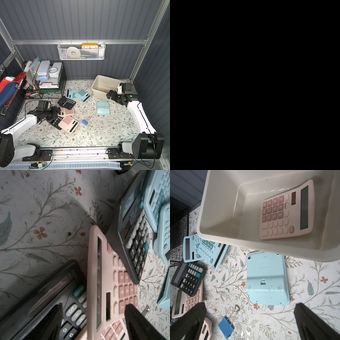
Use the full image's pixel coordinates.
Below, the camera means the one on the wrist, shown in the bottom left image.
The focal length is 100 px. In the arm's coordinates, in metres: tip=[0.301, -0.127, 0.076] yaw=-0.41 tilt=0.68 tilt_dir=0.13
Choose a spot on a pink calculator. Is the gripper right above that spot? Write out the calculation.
Pink calculator: pixel (103, 284)
Going straight down, the gripper lands at: (91, 308)
Offset right in the image ≈ 0.027 m
Offset up in the image ≈ 0.012 m
Image right, in the arm's axes = (cos(yaw), sin(yaw)) = (cos(-0.41), sin(-0.41)) = (0.917, -0.399)
Image up, in the arm's axes = (-sin(yaw), cos(yaw)) = (0.399, 0.917)
Move = offset right · image right + offset up · image up = 0.027 · (0.917, -0.399) + 0.012 · (0.399, 0.917) = (0.030, 0.000) m
Target = tip + move = (0.301, -0.127) + (0.030, 0.000) = (0.331, -0.127) m
Distance to move = √(0.030² + 0.000²) = 0.030 m
Lined up (within 0.02 m)? 0.030 ≥ 0.02, so no
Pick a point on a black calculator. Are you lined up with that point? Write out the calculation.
Black calculator: pixel (72, 317)
Going straight down, the gripper lands at: (91, 308)
Offset right in the image ≈ -0.004 m
Offset up in the image ≈ -0.036 m
Image right, in the arm's axes = (cos(yaw), sin(yaw)) = (cos(-0.41), sin(-0.41)) = (0.917, -0.399)
Image up, in the arm's axes = (-sin(yaw), cos(yaw)) = (0.399, 0.917)
Move = offset right · image right + offset up · image up = -0.004 · (0.917, -0.399) + (-0.036) · (0.399, 0.917) = (-0.018, -0.031) m
Target = tip + move = (0.301, -0.127) + (-0.018, -0.031) = (0.283, -0.158) m
Distance to move = √((-0.018)² + (-0.031)²) = 0.036 m
Lined up (within 0.02 m)? 0.036 ≥ 0.02, so no
